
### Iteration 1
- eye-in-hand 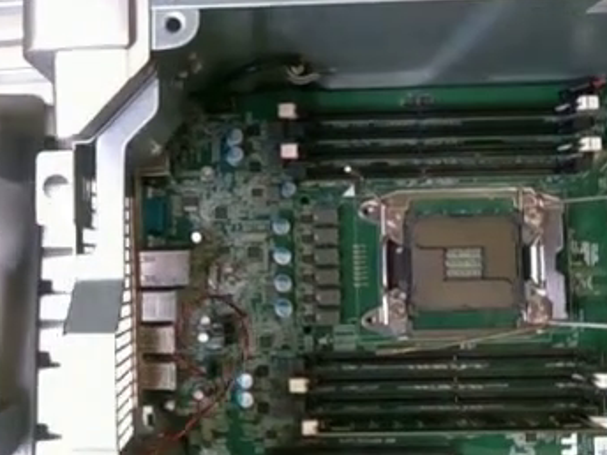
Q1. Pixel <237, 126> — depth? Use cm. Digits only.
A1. 36.2


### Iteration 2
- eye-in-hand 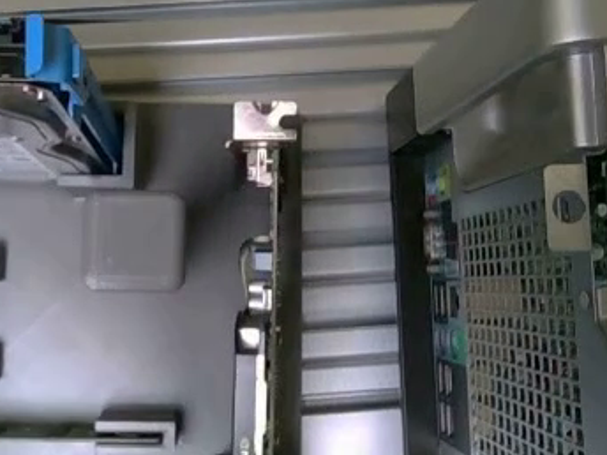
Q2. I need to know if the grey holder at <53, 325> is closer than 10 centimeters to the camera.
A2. nope

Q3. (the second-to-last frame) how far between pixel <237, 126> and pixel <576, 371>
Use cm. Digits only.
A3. 20.9


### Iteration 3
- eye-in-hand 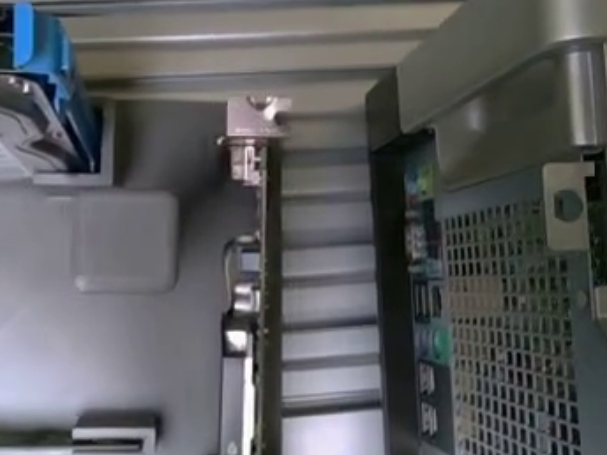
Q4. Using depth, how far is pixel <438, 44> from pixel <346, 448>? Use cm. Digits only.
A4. 19.2

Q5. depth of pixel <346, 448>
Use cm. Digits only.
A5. 33.8

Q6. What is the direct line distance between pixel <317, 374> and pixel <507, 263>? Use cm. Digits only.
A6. 12.7

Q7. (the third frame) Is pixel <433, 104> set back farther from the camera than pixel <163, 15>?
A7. nope

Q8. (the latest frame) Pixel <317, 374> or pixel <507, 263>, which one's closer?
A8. pixel <507, 263>


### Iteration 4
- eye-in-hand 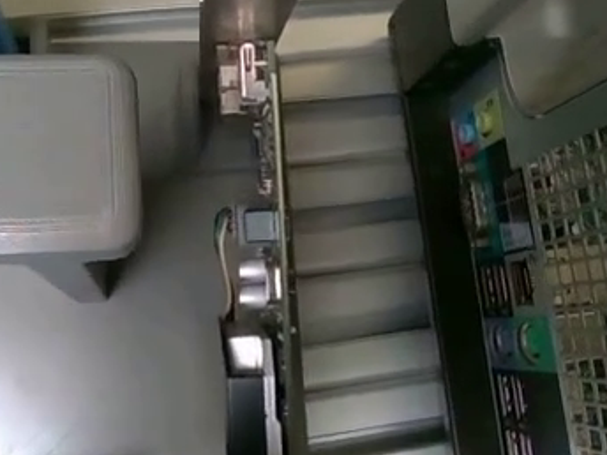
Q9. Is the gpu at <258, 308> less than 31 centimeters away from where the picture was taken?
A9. yep


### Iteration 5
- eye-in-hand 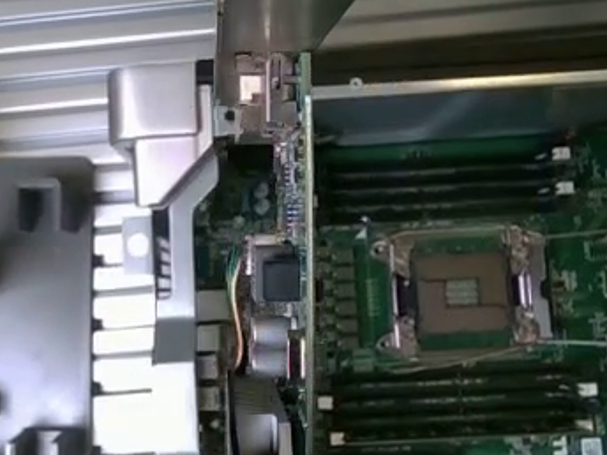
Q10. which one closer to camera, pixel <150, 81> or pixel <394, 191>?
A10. pixel <150, 81>


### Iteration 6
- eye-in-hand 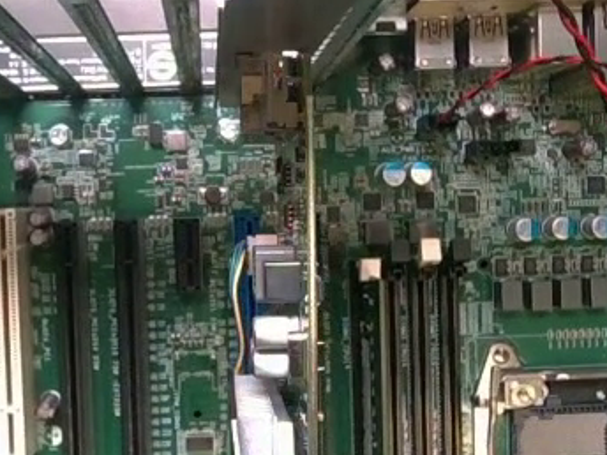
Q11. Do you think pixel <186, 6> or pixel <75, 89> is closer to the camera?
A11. pixel <186, 6>

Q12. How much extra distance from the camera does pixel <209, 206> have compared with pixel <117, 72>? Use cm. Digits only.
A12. 3.7

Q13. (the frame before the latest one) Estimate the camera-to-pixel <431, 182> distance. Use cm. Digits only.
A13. 42.9

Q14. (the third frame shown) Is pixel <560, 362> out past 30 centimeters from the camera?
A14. nope

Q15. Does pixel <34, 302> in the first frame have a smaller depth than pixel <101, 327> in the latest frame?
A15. nope

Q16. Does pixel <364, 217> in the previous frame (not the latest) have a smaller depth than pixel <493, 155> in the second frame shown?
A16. nope

